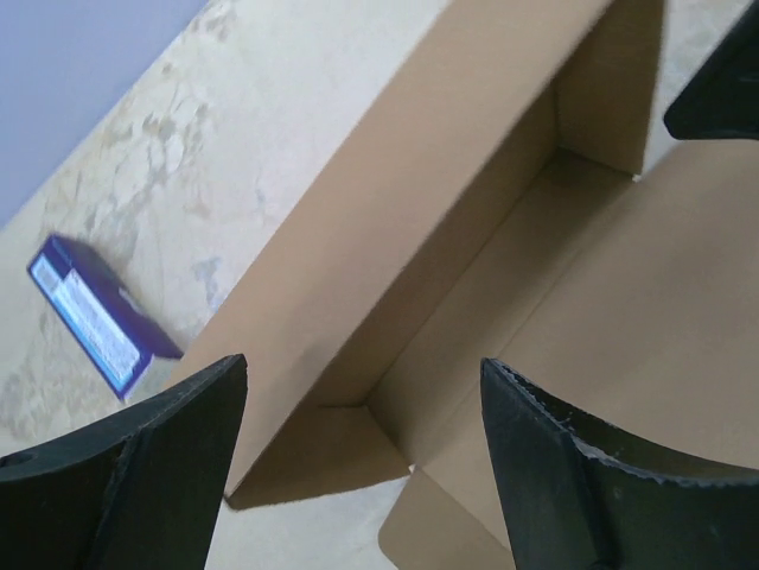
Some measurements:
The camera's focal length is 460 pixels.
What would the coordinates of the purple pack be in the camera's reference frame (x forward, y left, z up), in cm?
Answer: (38.5, 22.0, -4.6)
